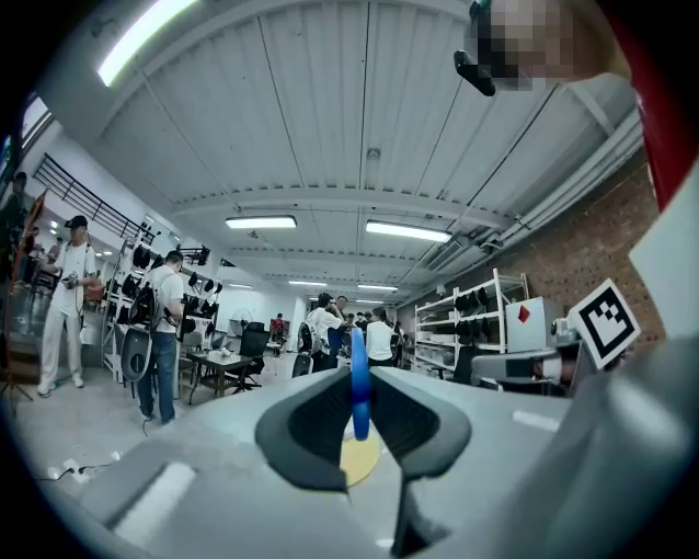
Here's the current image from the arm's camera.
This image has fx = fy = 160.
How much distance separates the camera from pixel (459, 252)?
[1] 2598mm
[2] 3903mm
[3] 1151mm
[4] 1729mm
[1]
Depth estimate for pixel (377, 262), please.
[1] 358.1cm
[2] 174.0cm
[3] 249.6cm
[1]
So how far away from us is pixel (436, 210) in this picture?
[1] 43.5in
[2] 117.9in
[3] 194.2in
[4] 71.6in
[4]
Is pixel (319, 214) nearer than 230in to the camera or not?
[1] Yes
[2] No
[1]
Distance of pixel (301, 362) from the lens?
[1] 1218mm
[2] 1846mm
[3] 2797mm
[2]
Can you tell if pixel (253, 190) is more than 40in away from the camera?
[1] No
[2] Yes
[2]
